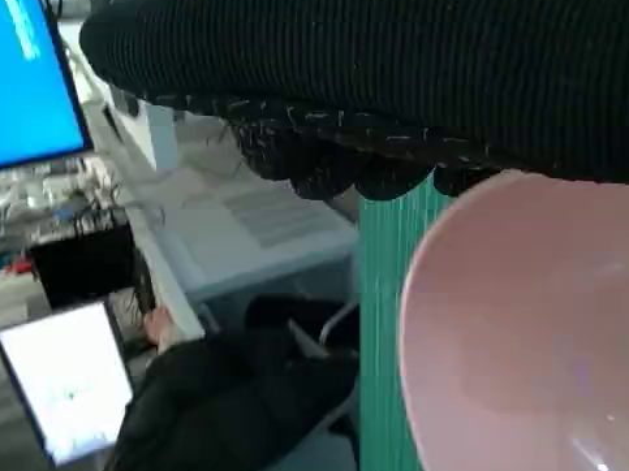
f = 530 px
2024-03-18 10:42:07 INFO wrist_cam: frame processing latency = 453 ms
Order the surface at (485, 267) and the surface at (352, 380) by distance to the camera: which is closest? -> surface at (485, 267)
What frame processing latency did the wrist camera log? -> The logged frame processing latency was 453 ms.
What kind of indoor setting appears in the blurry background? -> An office or lab workspace
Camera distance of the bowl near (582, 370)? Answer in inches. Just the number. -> 7.7
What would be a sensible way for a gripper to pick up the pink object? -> Grip it gently by the rim
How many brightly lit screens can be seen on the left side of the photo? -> Two
